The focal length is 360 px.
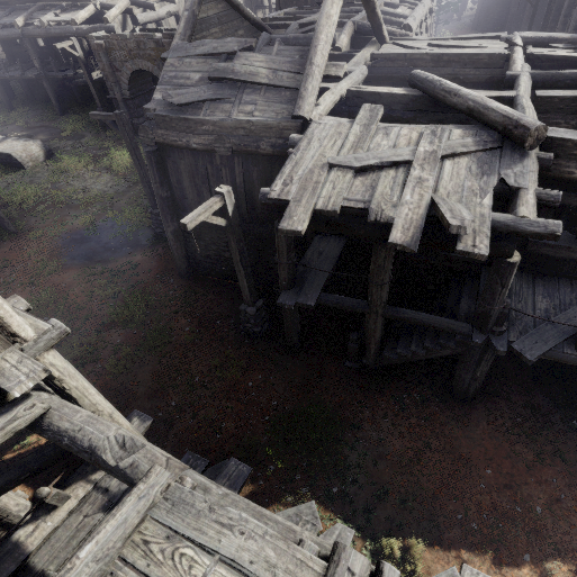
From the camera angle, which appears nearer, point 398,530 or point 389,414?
point 398,530

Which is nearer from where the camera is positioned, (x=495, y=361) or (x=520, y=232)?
(x=520, y=232)

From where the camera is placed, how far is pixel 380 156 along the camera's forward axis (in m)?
7.06

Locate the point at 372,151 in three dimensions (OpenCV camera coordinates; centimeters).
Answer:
(174, -277, 740)

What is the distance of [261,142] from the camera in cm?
924

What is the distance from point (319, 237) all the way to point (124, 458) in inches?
287

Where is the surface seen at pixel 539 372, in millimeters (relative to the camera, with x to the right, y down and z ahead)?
(6848, 2313, 9232)

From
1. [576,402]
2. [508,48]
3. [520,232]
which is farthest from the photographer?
[508,48]

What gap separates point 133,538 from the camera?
363 centimetres

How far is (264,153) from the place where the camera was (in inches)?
370

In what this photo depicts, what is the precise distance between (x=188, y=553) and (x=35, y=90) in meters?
36.7

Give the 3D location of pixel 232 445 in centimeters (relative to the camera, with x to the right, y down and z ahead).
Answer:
(-137, 393, 882)

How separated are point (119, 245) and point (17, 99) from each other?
928 inches

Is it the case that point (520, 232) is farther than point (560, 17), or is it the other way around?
point (560, 17)

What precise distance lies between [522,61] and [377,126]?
6213 mm

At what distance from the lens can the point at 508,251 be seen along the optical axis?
6.11m

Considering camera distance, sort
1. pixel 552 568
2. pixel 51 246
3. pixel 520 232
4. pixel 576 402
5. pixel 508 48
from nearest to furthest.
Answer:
pixel 520 232
pixel 552 568
pixel 576 402
pixel 508 48
pixel 51 246

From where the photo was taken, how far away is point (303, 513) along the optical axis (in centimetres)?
626

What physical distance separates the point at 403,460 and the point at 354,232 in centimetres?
533

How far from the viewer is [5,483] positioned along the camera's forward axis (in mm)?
5464

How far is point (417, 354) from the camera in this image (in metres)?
8.54

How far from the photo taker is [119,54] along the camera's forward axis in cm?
2173

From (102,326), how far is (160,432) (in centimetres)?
470
